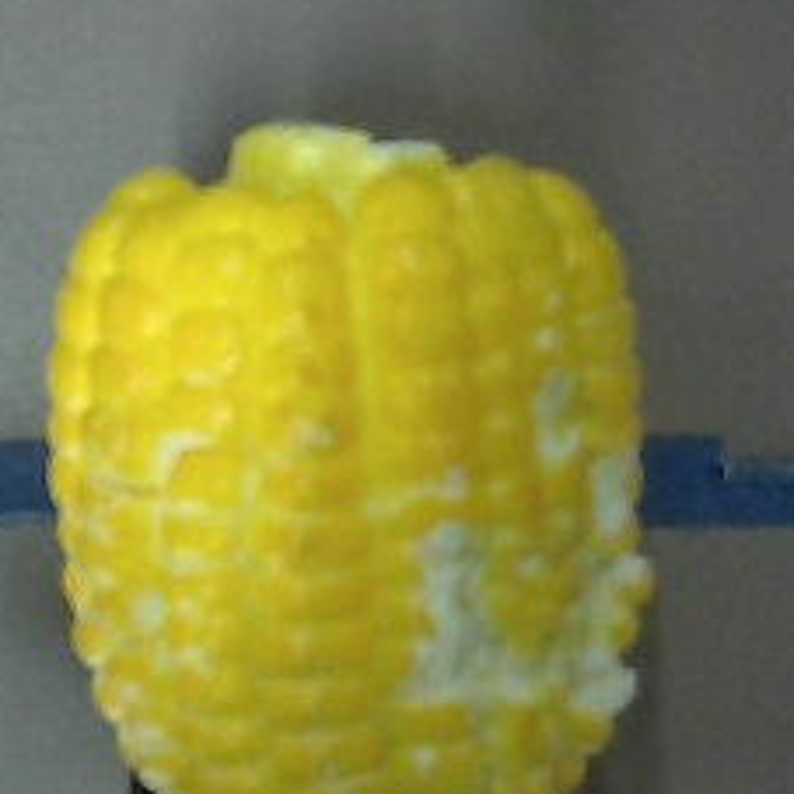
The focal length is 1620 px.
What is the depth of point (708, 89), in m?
0.172
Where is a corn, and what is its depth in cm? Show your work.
Pixel: (351, 466)
Edge pixels: (76, 625), (645, 595)
Size in pixels = sqrt((645 - 76)**2 + (625 - 595)**2) = 570 px
Actual size ~ 4.6 cm
Distance = focal length * actual size / size in pixels = 1620 * 4.6 / 570 = 13.1 cm
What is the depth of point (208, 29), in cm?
17.4
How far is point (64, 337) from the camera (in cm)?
13.8
